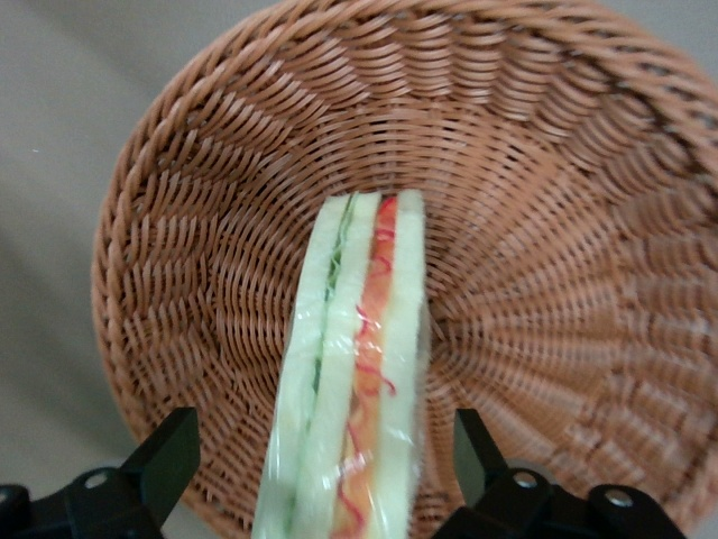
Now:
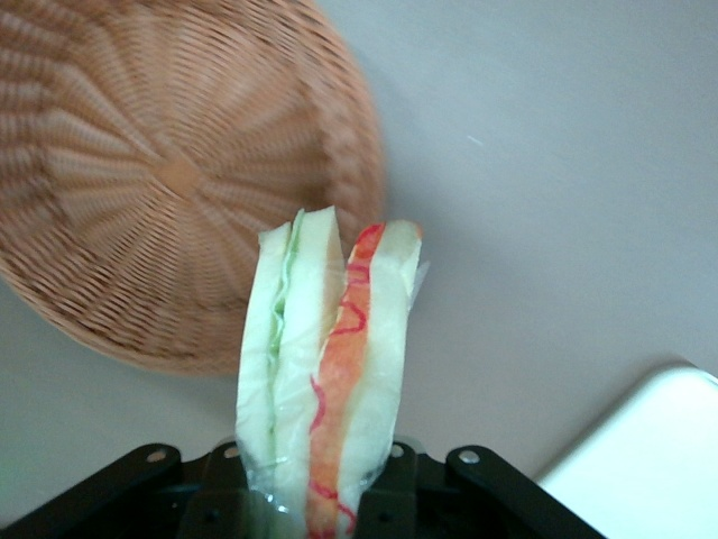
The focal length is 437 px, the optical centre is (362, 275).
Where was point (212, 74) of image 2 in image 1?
[492, 205]
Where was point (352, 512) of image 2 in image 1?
on the gripper
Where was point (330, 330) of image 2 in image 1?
moved
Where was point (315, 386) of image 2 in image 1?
moved
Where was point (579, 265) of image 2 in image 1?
out of view
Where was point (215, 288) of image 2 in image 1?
hidden
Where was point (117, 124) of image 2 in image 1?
hidden
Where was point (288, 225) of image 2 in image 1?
moved
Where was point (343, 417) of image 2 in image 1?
moved
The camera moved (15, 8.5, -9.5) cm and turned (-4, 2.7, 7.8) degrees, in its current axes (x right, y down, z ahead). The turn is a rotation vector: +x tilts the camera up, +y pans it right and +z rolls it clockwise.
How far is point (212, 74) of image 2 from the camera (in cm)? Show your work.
In image 1: (492, 205)
Lens distortion: small
Corrected for the turn = (492, 205) rotated by (4, -2.7, -7.8) degrees = (459, 159)
Shift in x = 459 - 212 = 247 px
Pixels from centre = 459 - 362 = 97 px
Depth = (focal length × move right - pixels from centre × move ahead) / shift = (437 × 15 - 97 × (-9.5)) / 247 = (6555 - (-921.5)) / 247 = 7476.5 / 247 = 30.3 cm
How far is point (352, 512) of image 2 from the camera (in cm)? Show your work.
In image 1: it moves with the camera, so can't triangulate
Depth ≈ 8.8 cm
